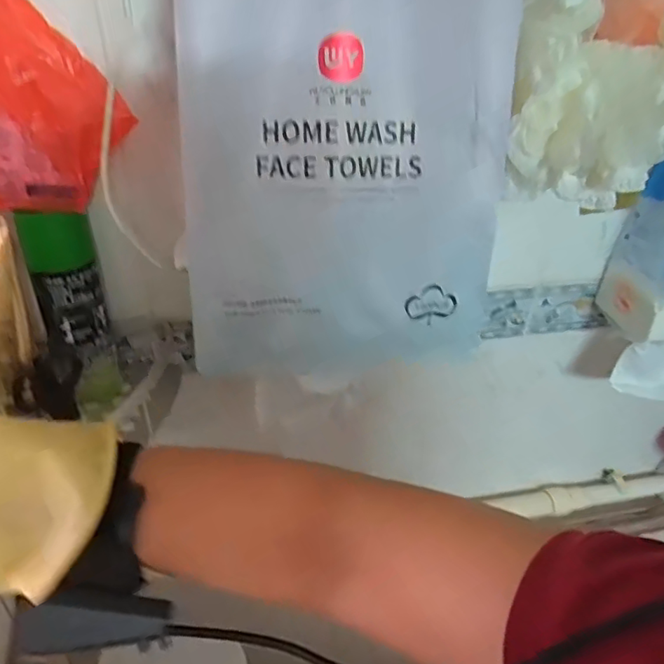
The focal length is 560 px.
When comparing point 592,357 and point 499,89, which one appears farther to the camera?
point 592,357

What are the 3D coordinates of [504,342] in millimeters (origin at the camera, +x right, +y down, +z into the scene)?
(198, 12, 636)

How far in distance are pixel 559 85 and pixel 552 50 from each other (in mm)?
23

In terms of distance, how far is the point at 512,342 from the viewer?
2.106ft

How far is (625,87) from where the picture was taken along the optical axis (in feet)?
1.13

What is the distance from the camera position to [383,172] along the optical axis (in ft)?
1.25

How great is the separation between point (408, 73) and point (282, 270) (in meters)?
0.15

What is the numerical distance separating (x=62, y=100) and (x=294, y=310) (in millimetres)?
199

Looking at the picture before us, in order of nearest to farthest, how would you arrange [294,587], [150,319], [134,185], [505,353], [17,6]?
[294,587] < [17,6] < [134,185] < [150,319] < [505,353]

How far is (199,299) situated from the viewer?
391mm

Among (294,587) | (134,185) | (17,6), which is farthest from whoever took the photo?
(134,185)

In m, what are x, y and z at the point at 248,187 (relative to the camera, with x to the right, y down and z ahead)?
(-0.056, -0.097, 0.371)

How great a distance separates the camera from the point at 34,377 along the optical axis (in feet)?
1.32

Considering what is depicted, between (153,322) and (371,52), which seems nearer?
(371,52)

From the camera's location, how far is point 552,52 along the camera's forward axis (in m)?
0.34

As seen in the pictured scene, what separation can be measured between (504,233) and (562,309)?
12.3cm

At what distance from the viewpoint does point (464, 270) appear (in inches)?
16.15

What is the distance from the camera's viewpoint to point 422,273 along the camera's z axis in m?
0.41

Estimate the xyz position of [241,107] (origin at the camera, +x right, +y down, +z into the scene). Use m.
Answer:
(-0.058, -0.144, 0.353)

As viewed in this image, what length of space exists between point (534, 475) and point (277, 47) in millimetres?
722

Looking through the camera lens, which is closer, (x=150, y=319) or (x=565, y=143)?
(x=565, y=143)

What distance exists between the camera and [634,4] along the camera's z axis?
0.37 meters

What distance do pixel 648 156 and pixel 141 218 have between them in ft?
1.23
